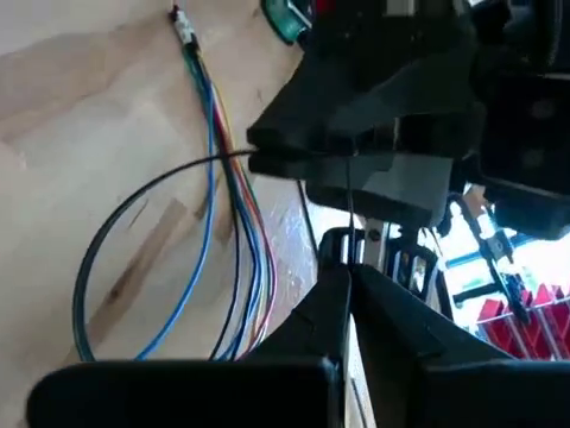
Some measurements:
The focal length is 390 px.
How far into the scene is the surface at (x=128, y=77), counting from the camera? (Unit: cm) roughly 21.7 centimeters
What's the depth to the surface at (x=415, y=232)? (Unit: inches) roughly 6.5 inches
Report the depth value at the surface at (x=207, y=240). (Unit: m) roughly 0.218 meters
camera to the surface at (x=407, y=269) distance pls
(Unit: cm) roughly 17.3 centimeters
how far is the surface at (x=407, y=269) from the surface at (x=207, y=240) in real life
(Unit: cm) roughly 11.0 centimeters
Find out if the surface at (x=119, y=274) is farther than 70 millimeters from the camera yep
